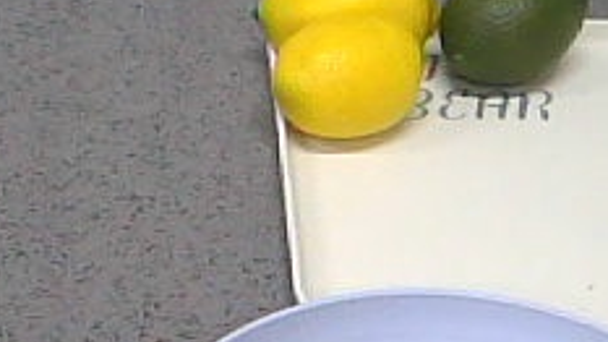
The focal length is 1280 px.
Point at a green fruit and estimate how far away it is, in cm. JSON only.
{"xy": [515, 9], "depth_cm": 61.8}
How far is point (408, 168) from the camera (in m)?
0.59
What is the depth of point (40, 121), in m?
0.62
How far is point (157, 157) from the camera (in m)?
0.60
